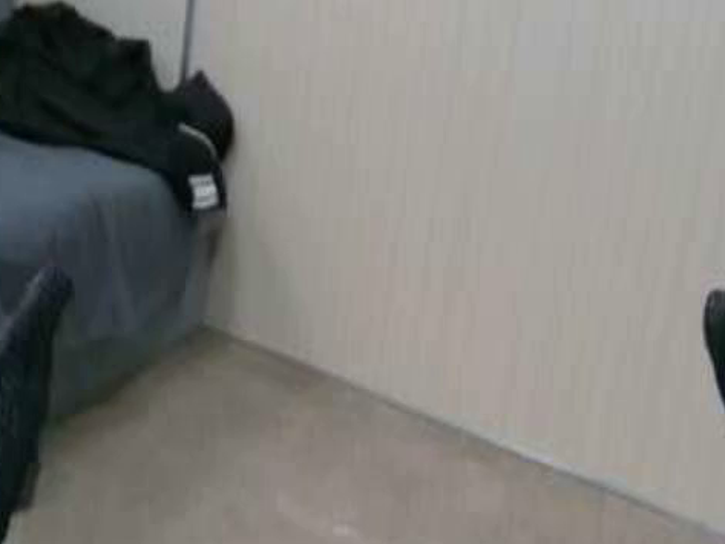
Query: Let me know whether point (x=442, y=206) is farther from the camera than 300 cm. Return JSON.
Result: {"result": false}
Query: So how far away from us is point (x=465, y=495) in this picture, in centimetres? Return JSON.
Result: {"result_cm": 122}
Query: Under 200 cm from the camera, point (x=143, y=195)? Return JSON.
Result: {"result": true}
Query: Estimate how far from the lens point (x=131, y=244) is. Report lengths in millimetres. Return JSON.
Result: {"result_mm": 1176}
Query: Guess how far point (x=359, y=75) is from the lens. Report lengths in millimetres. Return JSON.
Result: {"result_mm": 1432}
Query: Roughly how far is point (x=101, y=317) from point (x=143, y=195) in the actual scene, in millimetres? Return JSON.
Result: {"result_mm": 190}
